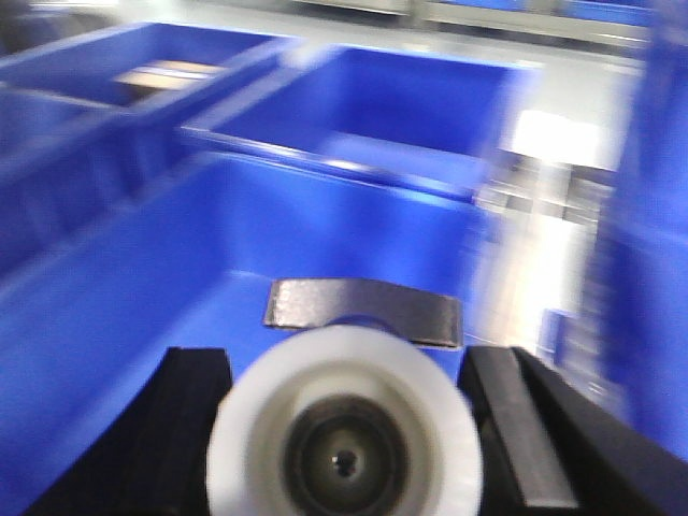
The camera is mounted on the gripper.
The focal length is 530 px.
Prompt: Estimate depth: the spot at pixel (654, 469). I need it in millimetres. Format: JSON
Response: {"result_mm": 72}

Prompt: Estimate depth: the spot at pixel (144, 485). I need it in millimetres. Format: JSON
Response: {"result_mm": 75}

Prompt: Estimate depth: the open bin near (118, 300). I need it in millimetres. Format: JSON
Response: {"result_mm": 478}

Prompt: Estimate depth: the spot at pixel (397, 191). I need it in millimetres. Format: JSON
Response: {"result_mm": 529}

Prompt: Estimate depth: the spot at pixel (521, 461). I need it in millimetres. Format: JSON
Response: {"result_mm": 84}

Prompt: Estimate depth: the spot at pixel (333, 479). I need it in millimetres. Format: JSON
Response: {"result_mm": 94}

